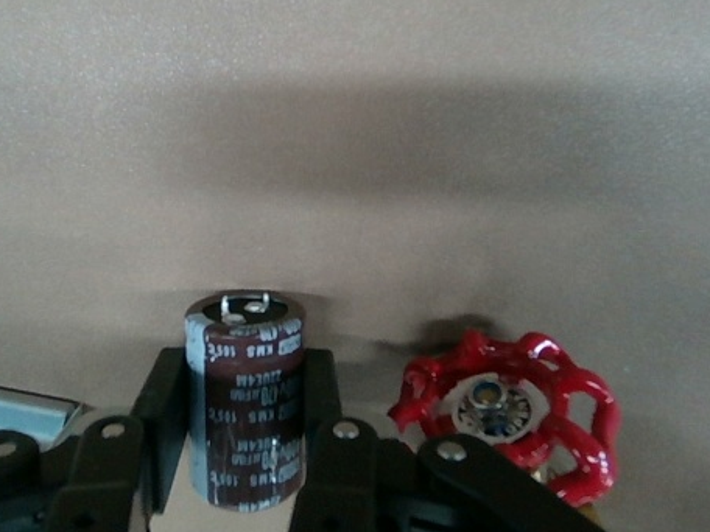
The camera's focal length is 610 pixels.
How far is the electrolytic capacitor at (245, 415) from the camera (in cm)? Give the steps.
Real span ≈ 5.3 cm
Edges: (244, 291), (247, 512)
Apparent span = √((247 − 244)² + (512 − 291)²) = 221 px
Distance from the camera = focal length × real span / apparent span = 610 × 5.3 / 221 = 14.6 cm
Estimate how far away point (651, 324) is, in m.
0.16
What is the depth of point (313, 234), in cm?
16.3
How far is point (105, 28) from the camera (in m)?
0.16
